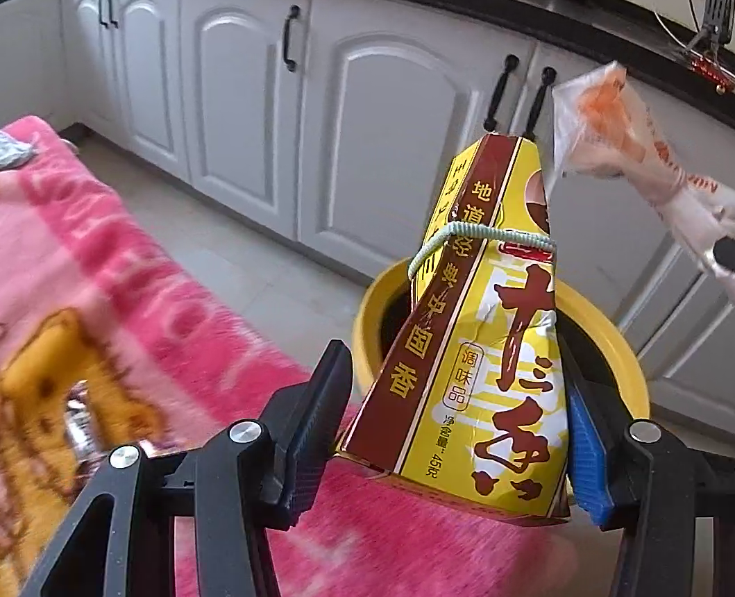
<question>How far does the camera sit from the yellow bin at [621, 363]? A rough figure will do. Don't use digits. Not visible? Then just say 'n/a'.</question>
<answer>Thirty-seven centimetres.</answer>
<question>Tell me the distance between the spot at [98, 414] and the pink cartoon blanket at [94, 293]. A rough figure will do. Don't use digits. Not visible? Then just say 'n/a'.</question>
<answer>Ten centimetres.</answer>
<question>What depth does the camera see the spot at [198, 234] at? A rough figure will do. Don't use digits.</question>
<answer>One hundred seventeen centimetres.</answer>
